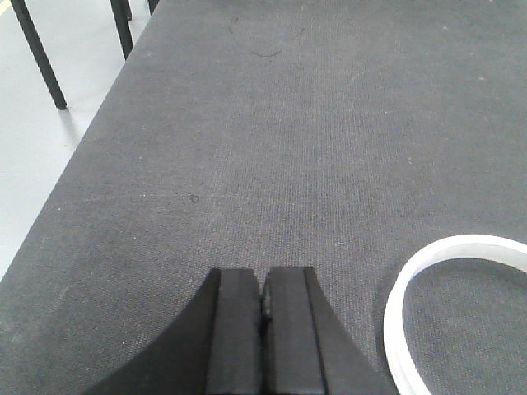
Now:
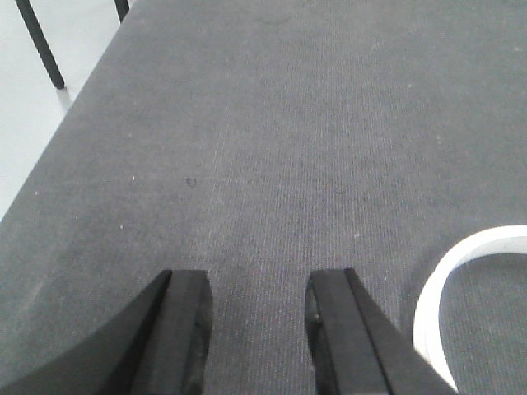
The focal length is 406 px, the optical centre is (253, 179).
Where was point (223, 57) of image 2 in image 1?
[221, 87]
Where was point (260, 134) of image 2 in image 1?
[254, 156]
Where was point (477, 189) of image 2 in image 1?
[441, 203]
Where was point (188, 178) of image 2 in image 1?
[192, 195]
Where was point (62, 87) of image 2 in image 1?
[64, 108]
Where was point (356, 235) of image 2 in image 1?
[337, 244]
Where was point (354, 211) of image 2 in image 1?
[335, 223]
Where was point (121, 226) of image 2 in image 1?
[134, 237]
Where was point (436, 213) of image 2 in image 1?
[406, 224]
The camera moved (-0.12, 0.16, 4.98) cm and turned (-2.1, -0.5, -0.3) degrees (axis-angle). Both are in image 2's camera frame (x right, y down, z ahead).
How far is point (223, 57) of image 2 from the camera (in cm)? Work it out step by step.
Match in image 1: (221, 87)
Lens distortion: small
Without the rotation = (221, 87) rotated by (2.1, 0.5, 0.3) degrees = (225, 71)
Shift in y = 71 - 57 = 14 px
Pixels from centre = 71 - 179 = -108 px
Depth = (focal length * move down - pixels from centre * move ahead) / shift = (406 * 0.16 - (-108) * 4.98) / 14 = (64.96 - (-537.84)) / 14 = 602.8 / 14 = 43.1 cm
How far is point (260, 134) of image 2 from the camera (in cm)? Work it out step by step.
Match in image 1: (254, 156)
Lens distortion: small
Without the rotation = (254, 156) rotated by (2.1, 0.5, 0.3) degrees = (258, 141)
Shift in y = 141 - 134 = 7 px, too small to triangulate
Depth by eye ~ 36.3 cm
